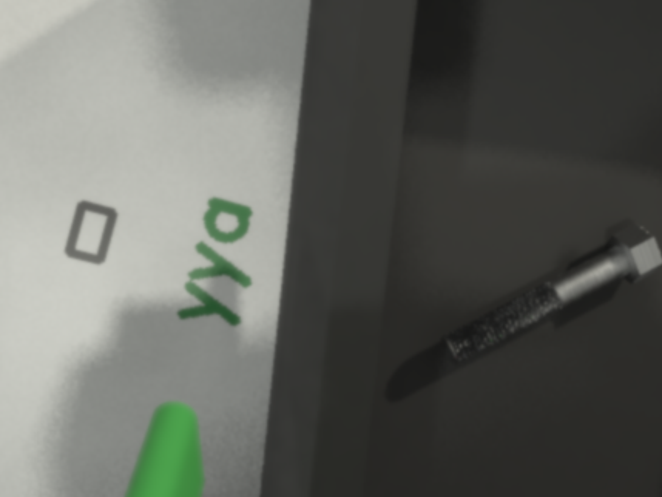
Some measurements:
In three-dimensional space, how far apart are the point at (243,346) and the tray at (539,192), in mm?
roughly 64 millimetres

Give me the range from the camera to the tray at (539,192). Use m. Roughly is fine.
roughly 0.15 metres

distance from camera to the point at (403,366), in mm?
roughly 151 millimetres

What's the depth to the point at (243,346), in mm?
roughly 148 millimetres

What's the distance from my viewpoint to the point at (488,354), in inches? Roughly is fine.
roughly 6 inches

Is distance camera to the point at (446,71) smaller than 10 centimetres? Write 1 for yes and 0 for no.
0

